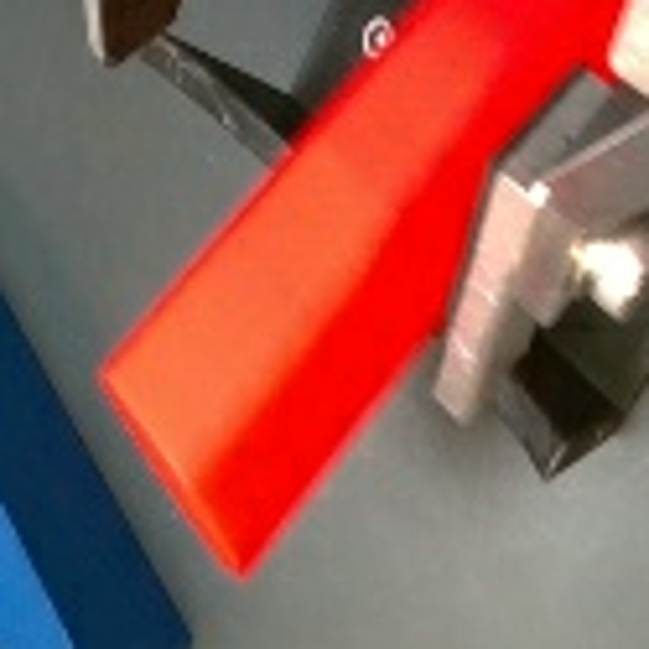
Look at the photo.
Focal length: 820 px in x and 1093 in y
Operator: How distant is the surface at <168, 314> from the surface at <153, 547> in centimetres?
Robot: 15.8
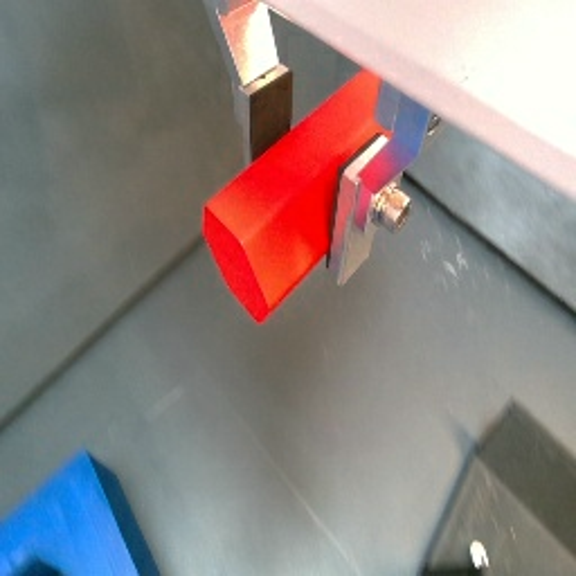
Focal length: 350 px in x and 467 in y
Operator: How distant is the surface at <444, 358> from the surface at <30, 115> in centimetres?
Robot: 33.0
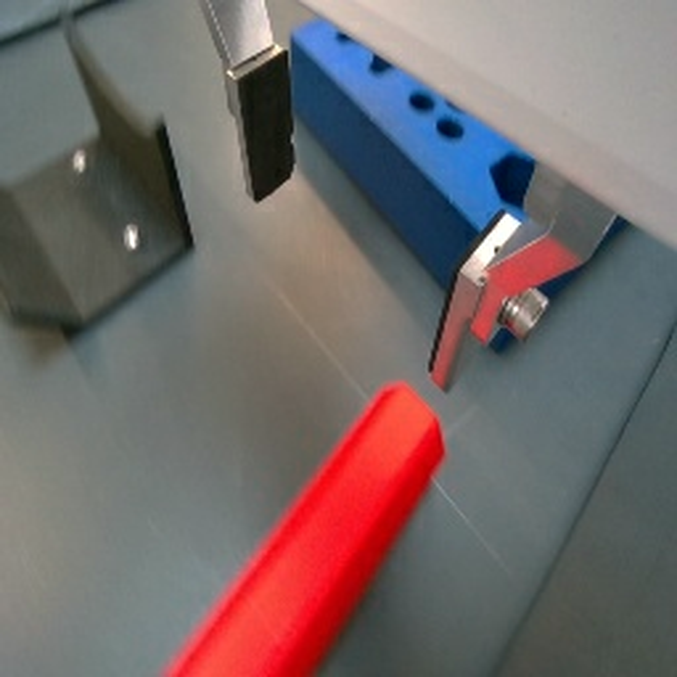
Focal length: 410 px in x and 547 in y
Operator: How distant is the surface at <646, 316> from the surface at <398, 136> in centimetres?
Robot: 18.9
